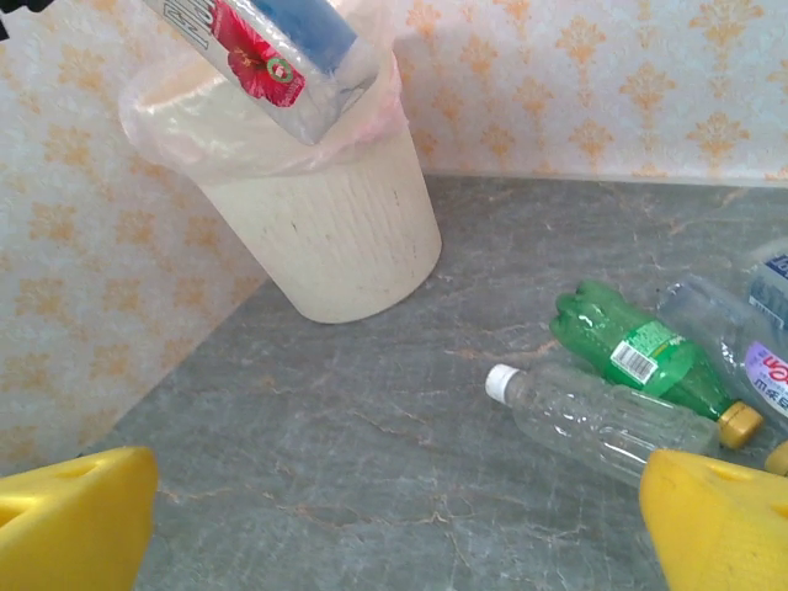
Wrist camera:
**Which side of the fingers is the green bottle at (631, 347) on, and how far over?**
17.0 cm right

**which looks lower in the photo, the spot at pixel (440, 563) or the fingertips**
the spot at pixel (440, 563)

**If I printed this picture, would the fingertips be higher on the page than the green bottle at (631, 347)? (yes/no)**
no

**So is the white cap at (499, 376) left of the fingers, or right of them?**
right

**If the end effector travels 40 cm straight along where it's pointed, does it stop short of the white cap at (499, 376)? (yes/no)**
no

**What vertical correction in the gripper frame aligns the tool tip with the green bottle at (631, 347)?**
11.9 cm down

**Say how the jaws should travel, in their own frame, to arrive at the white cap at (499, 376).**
8.2 cm right, 16.2 cm down, 25.5 cm forward

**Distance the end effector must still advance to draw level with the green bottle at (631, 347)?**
about 23.0 cm

